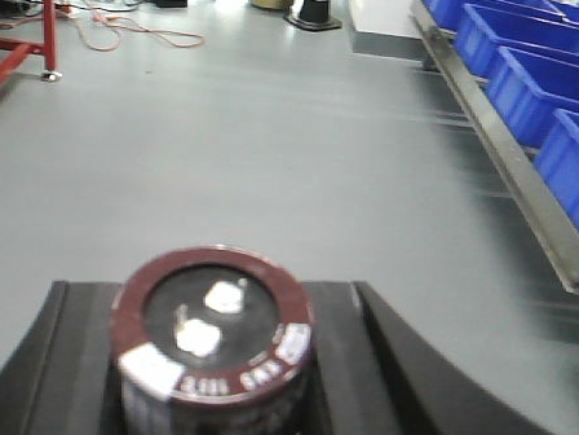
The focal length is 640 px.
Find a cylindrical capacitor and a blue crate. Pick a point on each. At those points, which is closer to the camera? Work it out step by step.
Cylindrical capacitor: pixel (213, 323), depth ≈ 9.5 cm
Blue crate: pixel (578, 161), depth ≈ 146.3 cm
Compare the depths: 9.5 < 146.3
Closer to the camera: cylindrical capacitor
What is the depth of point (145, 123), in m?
2.364
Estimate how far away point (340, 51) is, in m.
3.123
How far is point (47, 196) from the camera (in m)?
1.948
